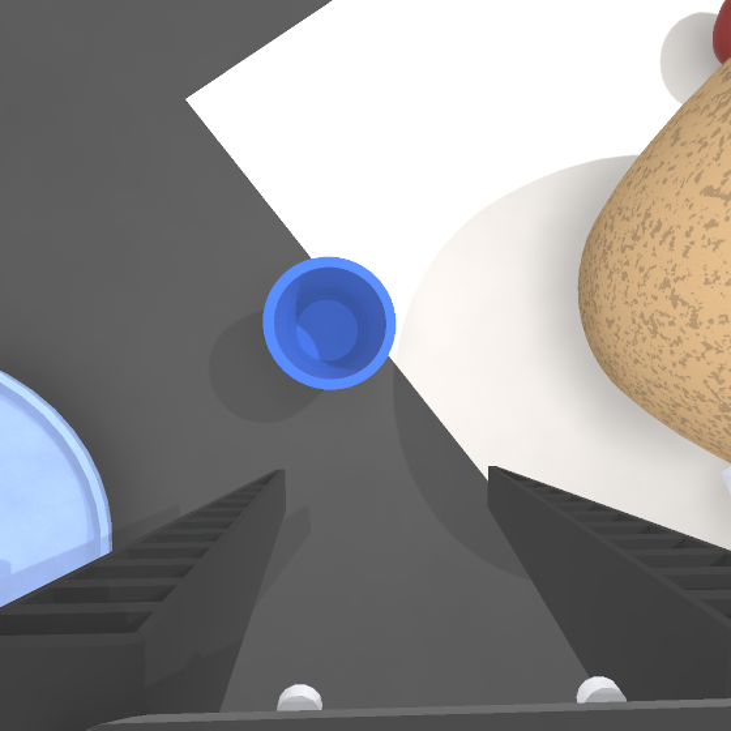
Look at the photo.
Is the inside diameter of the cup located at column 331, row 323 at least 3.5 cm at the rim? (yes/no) yes
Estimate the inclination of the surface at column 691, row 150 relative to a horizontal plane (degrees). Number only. 80
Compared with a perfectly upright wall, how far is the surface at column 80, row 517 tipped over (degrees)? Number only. 87
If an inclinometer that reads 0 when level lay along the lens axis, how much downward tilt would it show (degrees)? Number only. 81
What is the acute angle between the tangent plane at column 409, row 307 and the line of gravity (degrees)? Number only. 90
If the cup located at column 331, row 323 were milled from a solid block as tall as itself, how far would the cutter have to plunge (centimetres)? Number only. 4.3
